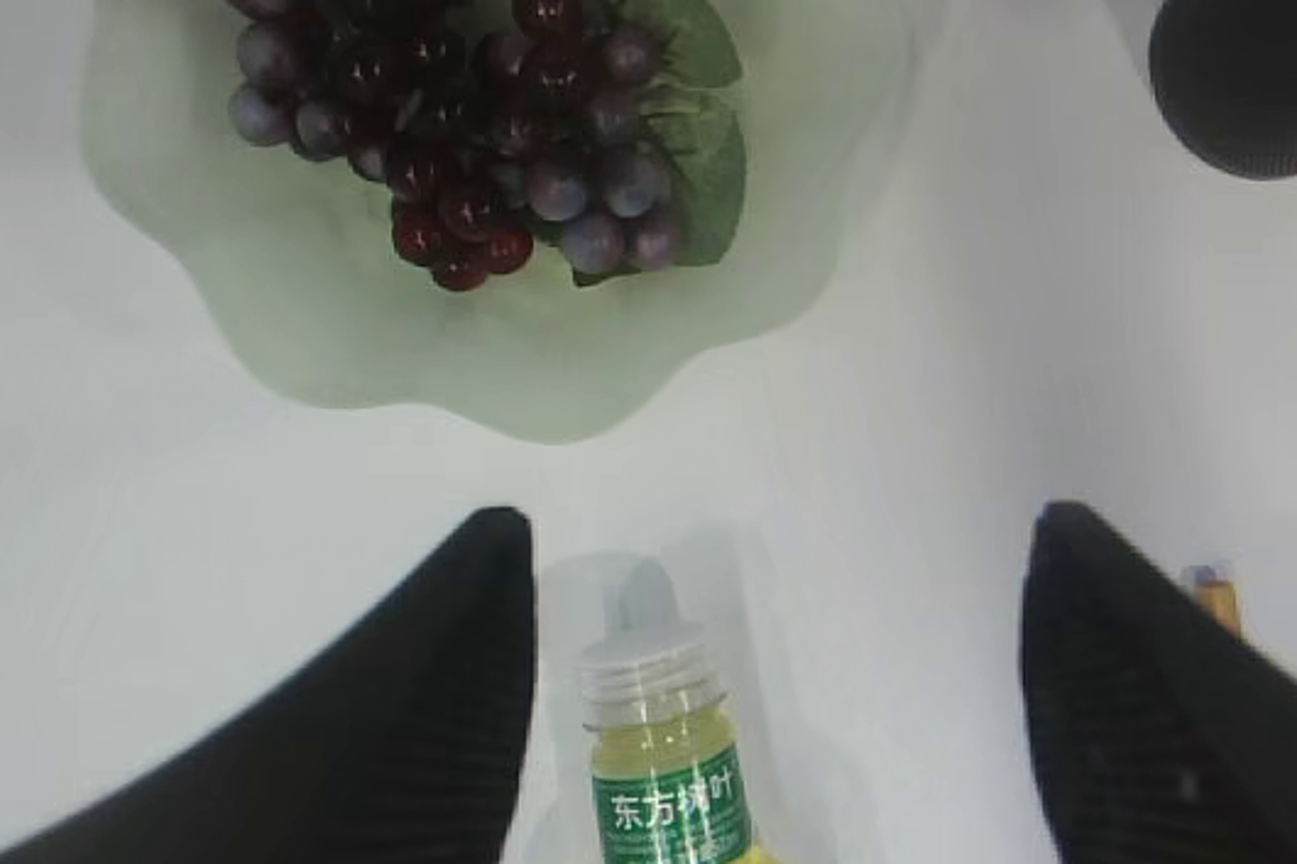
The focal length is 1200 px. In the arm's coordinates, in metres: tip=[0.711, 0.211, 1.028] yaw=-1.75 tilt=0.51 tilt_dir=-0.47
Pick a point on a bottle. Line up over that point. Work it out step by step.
Bottle: at (674, 818)
Spot straight below the gripper: (635, 470)
Offset right in the image ~ 0.009 m
Offset up in the image ~ -0.086 m
Image right, in the arm's axes = (cos(yaw), sin(yaw)) = (cos(-1.75), sin(-1.75)) = (-0.178, -0.984)
Image up, in the arm's axes = (-sin(yaw), cos(yaw)) = (0.984, -0.178)
Move = offset right * image right + offset up * image up = 0.009 * (-0.178, -0.984) + (-0.086) * (0.984, -0.178) = (-0.086, 0.006) m
Target = tip + move = (0.711, 0.211) + (-0.086, 0.006) = (0.625, 0.217) m
Length of the move = sqrt((-0.086)**2 + 0.006**2) = 0.086 m
Lined up already (within 0.02 m)? 0.086 >= 0.02, so no
